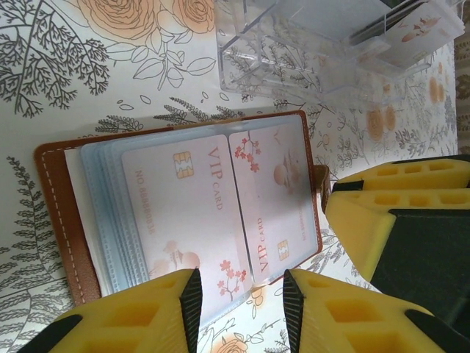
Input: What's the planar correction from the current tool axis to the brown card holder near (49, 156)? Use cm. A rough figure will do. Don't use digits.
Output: Left by seven centimetres and up by three centimetres
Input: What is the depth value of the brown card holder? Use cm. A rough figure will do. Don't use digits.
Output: Eleven centimetres
